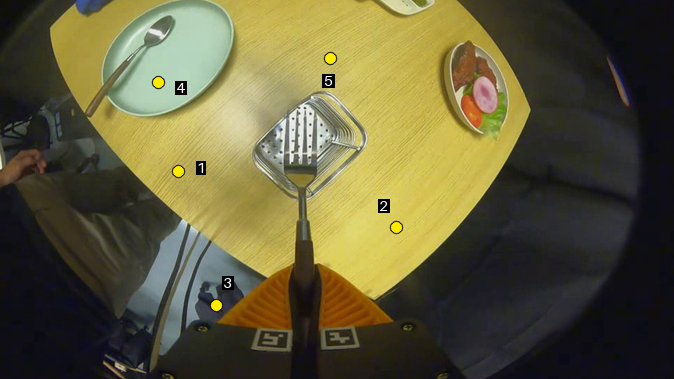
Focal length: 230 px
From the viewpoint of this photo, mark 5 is twenty-seven centimetres away.
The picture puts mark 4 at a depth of twenty centimetres.
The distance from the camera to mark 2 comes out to thirty-eight centimetres.
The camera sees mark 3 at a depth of sixty-two centimetres.
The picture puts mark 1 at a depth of twenty-six centimetres.
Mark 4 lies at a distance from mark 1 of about fifteen centimetres.
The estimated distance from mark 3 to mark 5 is eighty-seven centimetres.
